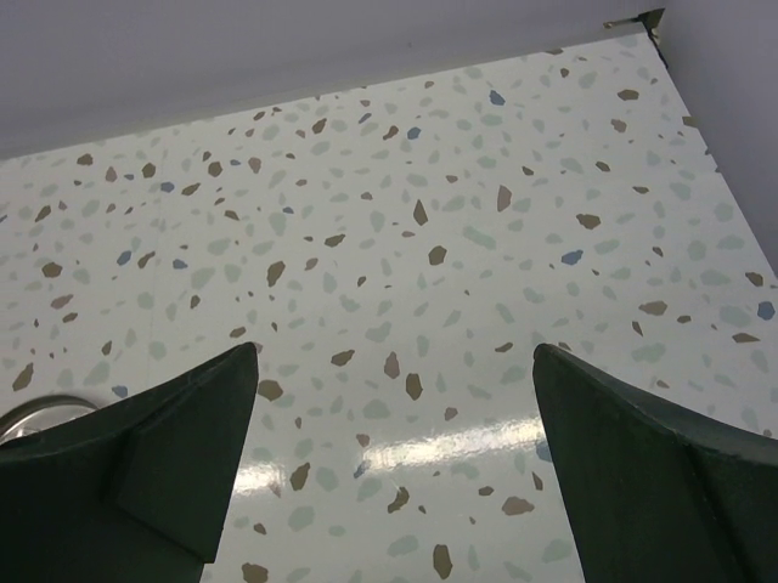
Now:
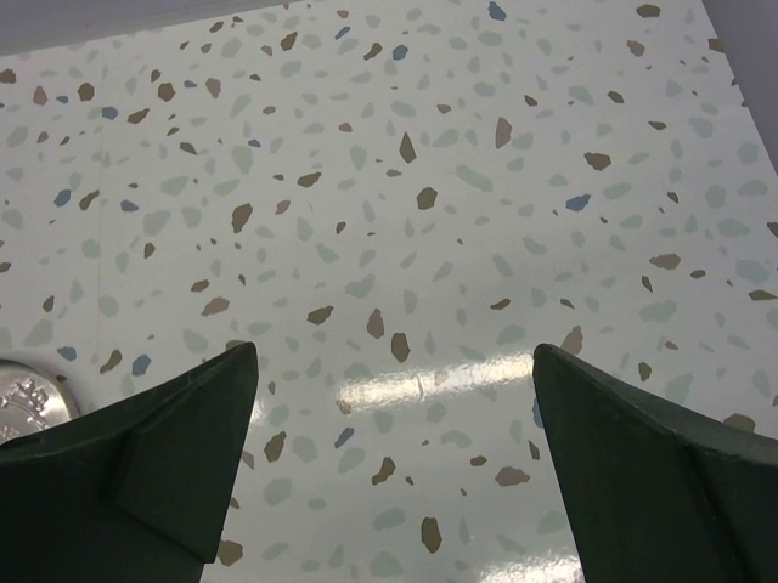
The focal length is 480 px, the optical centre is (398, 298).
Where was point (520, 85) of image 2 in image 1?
[518, 158]
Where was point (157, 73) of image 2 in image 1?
[208, 154]
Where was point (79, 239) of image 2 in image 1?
[136, 293]
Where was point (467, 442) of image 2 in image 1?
[475, 473]
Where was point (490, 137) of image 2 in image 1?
[493, 202]
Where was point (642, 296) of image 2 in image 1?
[633, 340]
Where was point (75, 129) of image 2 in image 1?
[138, 201]
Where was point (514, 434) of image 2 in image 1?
[519, 465]
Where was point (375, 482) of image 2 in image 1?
[390, 511]
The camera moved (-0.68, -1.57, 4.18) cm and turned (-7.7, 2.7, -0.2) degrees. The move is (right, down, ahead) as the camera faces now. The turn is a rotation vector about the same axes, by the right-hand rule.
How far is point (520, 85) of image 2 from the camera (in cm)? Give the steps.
In image 1: (518, 158)
Lens distortion: small
Corrected for the turn = (518, 158) rotated by (7.7, -2.7, 0.2) degrees = (500, 87)
Shift in x = 500 - 520 = -20 px
Pixels from centre = 500 - 398 = 102 px
Depth = (focal length * move right - pixels from centre * move ahead) / shift = (480 * (-0.68) - 102 * 4.18) / (-20) = (-326.4 - 426.36) / (-20) = -752.76 / (-20) = 37.6 cm
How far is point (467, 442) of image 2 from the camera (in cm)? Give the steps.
In image 1: (475, 473)
Lens distortion: small
Corrected for the turn = (475, 473) rotated by (7.7, -2.7, 0.2) degrees = (449, 402)
Shift in y = 402 - 442 = -40 px
Pixels from centre = 402 - 298 = 104 px
Depth = (focal length * move down - pixels from centre * move ahead) / shift = (480 * (-1.57) - 104 * 4.18) / (-40) = (-753.6 - 434.72) / (-40) = -1188.32 / (-40) = 29.7 cm
